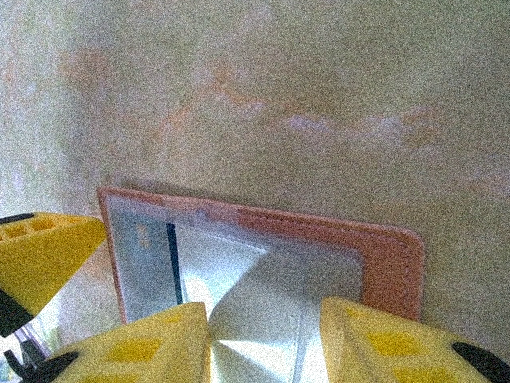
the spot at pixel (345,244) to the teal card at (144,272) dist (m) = 0.113
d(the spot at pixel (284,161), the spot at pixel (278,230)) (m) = 0.023
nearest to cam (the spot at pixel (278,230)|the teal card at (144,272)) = spot at pixel (278,230)
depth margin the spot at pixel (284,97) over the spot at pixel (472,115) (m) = 0.029
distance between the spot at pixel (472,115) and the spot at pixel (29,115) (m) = 0.286
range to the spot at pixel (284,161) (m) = 0.099
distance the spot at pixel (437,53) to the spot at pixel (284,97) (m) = 0.041
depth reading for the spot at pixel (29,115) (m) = 0.241
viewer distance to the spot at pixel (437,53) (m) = 0.068
